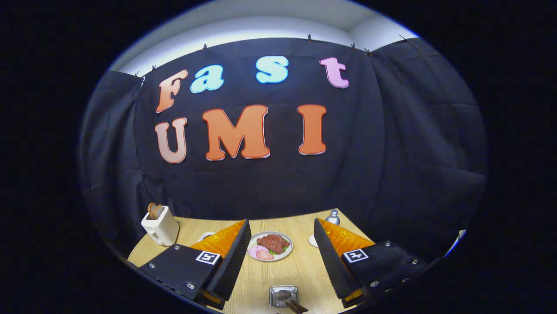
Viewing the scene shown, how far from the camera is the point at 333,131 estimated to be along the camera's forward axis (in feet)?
2.557

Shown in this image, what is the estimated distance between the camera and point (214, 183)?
0.822m

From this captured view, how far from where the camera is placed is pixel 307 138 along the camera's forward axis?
781 millimetres

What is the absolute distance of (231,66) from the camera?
64.5cm

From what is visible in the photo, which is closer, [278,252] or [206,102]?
[278,252]

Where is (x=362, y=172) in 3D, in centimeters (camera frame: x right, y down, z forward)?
(50.7, 6.6, 80.5)

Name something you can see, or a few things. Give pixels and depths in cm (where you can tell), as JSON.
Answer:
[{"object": "wire cutlery holder", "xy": [283, 295]}, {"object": "white dish", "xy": [204, 236]}, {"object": "small silver shaker", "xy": [333, 216], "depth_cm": 47.4}, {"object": "white saucer", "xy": [311, 240]}, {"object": "wooden table", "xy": [305, 271]}, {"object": "white toaster", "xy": [159, 226]}]

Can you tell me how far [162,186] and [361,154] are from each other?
58.96 inches

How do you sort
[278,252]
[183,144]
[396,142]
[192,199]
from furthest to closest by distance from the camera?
1. [192,199]
2. [183,144]
3. [396,142]
4. [278,252]

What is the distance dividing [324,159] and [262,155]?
1.209ft

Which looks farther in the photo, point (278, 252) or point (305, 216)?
point (305, 216)

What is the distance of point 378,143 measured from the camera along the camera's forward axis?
700 millimetres

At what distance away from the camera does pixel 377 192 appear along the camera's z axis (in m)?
0.790

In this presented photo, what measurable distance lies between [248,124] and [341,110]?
54.6cm

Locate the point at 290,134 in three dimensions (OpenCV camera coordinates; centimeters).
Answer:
(4.5, -17.9, 77.1)

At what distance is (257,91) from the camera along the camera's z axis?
27.40 inches

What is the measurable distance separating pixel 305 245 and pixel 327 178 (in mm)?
493

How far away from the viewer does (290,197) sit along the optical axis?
869mm
